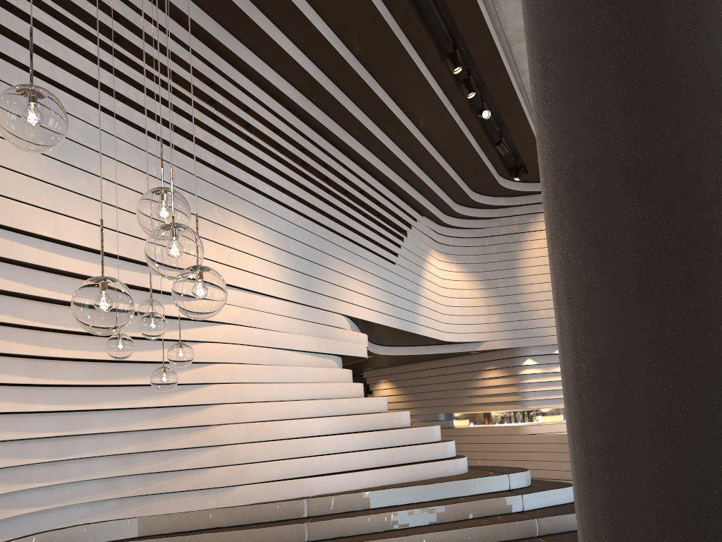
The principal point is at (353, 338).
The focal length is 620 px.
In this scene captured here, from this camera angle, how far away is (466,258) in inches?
504

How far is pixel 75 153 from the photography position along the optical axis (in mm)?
4216

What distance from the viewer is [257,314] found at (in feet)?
19.9

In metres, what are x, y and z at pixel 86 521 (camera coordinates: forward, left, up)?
(4.99, 2.15, -1.47)

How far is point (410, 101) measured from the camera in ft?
27.7

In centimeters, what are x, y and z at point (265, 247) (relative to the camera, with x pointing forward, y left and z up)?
(634, 90, 93)

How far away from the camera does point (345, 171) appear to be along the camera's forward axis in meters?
8.60

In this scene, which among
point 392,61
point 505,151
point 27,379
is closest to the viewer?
point 27,379

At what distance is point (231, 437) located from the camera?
549 cm

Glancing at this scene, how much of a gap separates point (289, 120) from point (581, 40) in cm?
701

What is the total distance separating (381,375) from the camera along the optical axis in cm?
1638

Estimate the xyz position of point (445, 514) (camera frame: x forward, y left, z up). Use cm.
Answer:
(584, -86, -165)

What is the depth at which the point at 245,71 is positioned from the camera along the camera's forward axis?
6462 millimetres

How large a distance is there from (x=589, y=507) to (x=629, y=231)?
0.31 m

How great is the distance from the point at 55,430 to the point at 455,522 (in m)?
3.57

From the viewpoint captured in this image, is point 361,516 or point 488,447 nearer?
point 361,516

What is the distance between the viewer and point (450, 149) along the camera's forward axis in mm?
10146

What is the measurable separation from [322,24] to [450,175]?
186 inches

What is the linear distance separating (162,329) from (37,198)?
3.86ft

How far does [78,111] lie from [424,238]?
801 cm

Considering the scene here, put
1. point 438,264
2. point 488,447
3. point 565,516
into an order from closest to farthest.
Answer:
point 565,516 < point 438,264 < point 488,447

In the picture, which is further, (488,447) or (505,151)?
(488,447)

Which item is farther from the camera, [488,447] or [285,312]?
[488,447]
